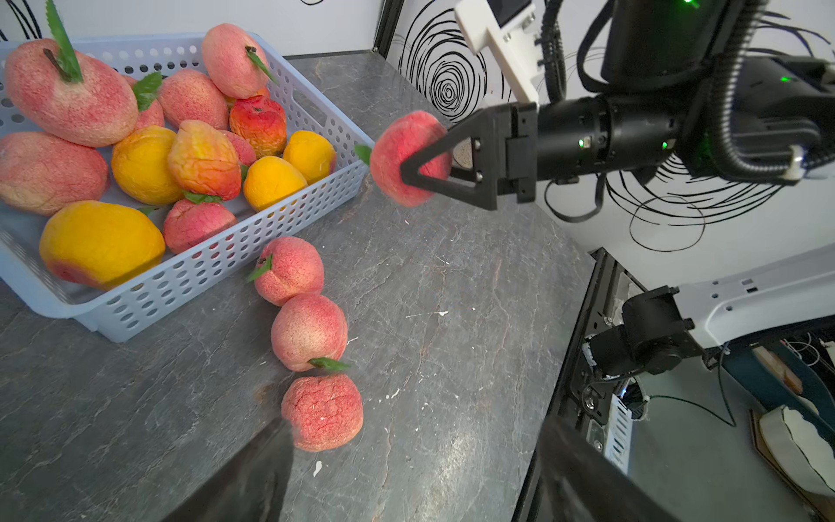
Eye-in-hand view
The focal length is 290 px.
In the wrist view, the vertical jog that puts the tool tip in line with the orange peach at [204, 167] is 4.0 cm up.
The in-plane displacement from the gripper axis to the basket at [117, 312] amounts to 22.3 cm left and 4.2 cm down.
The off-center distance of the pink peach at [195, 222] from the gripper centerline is 20.1 cm left.
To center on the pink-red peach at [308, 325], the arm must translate left.
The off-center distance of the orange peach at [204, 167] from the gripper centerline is 19.3 cm left.
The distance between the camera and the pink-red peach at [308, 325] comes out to 25.5 cm.
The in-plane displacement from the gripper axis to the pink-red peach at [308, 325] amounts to 9.2 cm left and 7.2 cm down.
